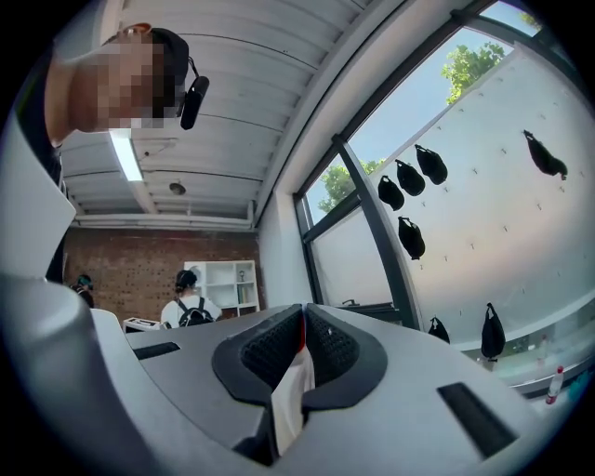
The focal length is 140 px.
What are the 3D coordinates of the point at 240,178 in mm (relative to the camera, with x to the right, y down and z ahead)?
(-917, -804, 1771)

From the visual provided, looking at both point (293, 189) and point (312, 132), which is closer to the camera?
point (312, 132)

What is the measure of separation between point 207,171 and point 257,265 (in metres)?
1.64

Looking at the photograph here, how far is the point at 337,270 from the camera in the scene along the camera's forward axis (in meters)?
1.21

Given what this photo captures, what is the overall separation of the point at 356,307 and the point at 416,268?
1.690 ft

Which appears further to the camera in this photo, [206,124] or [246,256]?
[246,256]

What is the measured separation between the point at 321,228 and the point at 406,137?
101.7 cm

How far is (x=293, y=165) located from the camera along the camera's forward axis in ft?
4.67

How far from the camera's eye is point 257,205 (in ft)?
7.12

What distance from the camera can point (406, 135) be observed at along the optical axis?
686 mm

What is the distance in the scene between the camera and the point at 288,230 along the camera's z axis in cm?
160.0

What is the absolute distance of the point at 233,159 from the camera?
145.9cm

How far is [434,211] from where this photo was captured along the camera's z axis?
600 millimetres

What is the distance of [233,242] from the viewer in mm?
2294

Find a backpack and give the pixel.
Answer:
[196, 320]

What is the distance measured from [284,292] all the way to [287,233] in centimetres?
64.5

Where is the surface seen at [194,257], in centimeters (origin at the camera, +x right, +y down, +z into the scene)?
(-176.3, 32.6, 186.9)

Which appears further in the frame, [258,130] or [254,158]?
[254,158]
